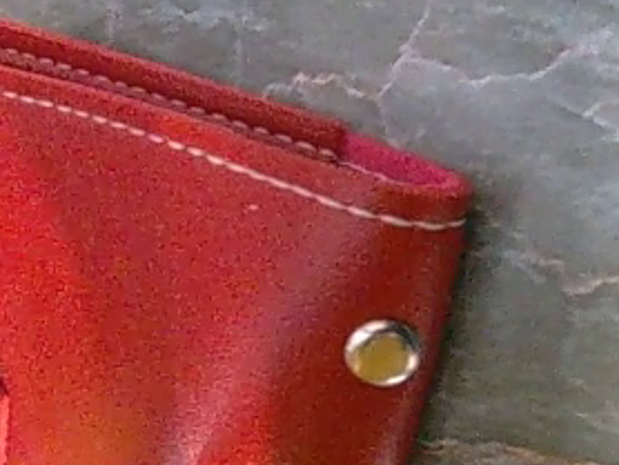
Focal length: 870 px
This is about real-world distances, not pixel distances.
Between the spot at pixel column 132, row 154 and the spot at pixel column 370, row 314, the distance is 3 cm.
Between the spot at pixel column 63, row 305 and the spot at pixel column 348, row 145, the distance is 4 cm.
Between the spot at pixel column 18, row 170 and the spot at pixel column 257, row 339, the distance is 4 cm.
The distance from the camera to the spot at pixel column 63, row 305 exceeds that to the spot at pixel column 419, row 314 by 2 cm.
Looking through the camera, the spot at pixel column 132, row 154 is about 9 cm away.
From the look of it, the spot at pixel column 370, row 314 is 8 cm from the camera.
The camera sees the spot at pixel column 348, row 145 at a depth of 9 cm.
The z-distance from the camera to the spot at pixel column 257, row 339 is 9 cm.
